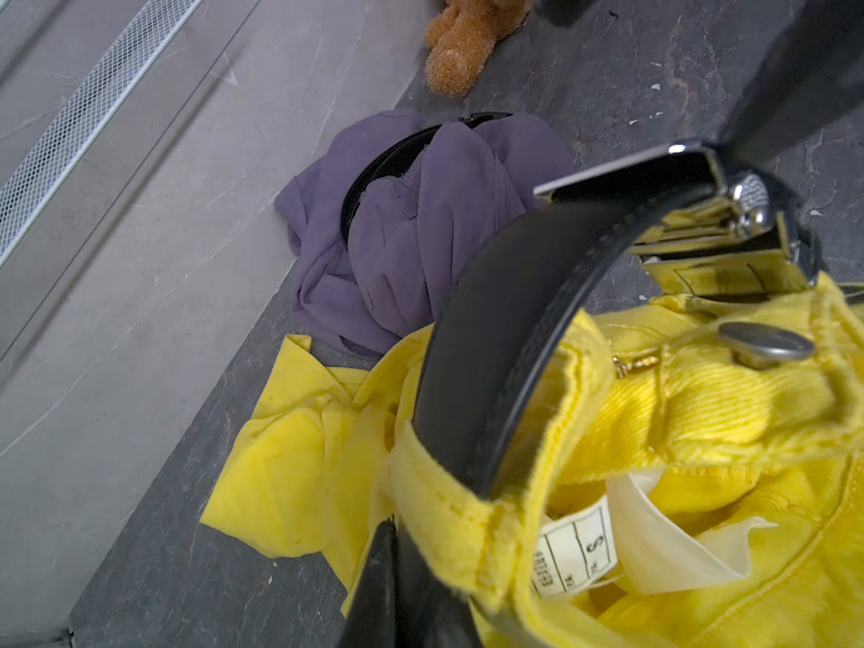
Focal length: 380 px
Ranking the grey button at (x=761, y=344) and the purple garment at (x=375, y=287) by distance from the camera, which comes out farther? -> purple garment
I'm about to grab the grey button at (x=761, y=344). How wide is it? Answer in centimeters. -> 1.3
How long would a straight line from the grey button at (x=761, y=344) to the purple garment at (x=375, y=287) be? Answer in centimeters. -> 31.0
